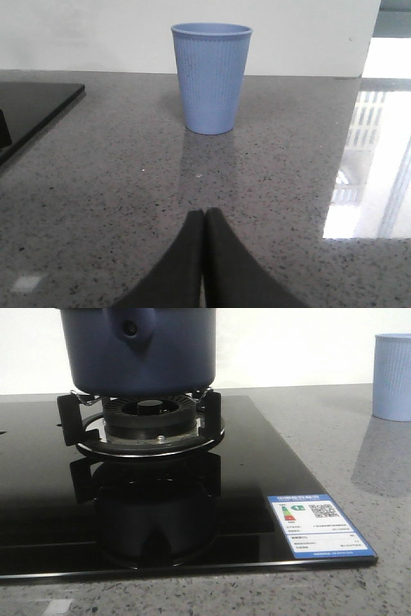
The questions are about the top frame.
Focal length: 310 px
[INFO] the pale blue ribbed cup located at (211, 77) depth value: 29.9 centimetres
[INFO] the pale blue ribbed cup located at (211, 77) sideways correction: 0.5 centimetres to the right
